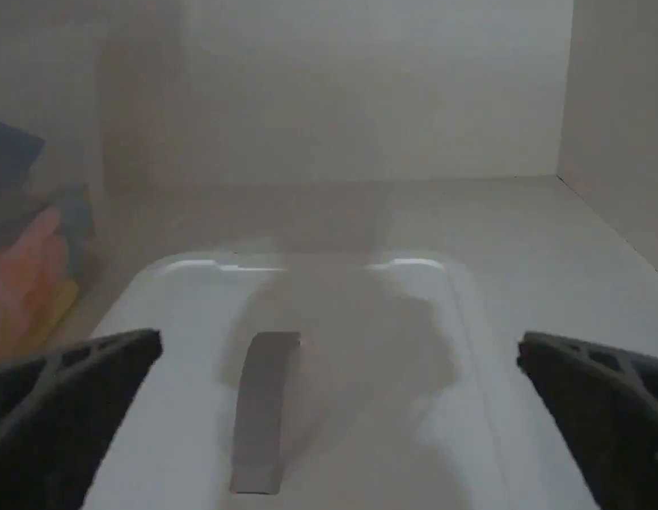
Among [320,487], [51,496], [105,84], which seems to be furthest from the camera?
[105,84]

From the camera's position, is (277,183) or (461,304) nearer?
(461,304)

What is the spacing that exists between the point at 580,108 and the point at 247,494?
0.56 m

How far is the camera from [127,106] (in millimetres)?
680

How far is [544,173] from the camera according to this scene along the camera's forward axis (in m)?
0.72

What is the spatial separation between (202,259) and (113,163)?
0.29 meters

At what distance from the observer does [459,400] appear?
348 mm

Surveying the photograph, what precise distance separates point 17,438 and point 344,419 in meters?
0.28

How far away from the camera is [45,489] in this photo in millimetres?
77

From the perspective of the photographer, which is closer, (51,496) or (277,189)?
(51,496)

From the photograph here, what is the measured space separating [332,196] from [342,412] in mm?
372

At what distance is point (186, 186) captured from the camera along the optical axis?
2.399 feet

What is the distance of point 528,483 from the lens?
0.29 m

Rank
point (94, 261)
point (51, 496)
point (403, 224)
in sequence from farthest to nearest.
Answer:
1. point (403, 224)
2. point (94, 261)
3. point (51, 496)

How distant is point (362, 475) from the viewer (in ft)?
0.99

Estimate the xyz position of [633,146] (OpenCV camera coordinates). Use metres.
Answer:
(0.302, -0.103, 0.515)

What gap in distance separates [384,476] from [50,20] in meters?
0.64

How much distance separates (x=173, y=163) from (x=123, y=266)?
0.22 meters

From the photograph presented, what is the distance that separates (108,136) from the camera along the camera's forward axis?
0.70 meters

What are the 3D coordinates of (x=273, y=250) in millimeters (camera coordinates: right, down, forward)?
(-56, -3, 556)

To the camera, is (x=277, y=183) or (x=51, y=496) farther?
(x=277, y=183)

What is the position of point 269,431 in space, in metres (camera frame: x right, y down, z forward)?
(-0.032, 0.097, 0.308)

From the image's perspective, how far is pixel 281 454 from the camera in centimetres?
31.7
